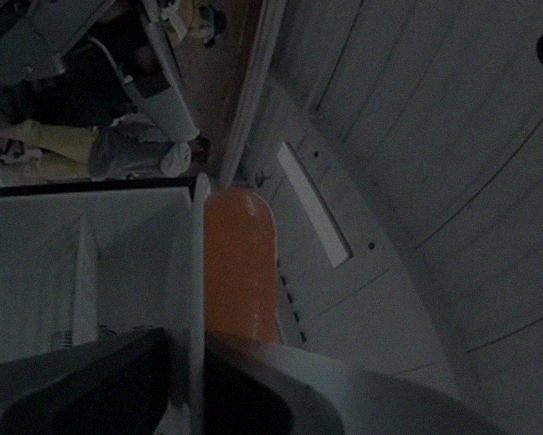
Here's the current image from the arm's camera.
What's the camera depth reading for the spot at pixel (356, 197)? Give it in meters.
About 2.04 m

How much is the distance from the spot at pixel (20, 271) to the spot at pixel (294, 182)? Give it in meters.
About 2.20 m

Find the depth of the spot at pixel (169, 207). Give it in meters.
About 0.39 m

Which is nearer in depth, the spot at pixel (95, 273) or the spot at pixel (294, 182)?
The spot at pixel (95, 273)

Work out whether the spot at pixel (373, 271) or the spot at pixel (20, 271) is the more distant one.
The spot at pixel (373, 271)

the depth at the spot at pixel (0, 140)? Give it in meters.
About 1.35 m

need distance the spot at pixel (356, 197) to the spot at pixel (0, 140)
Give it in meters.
About 2.78 m

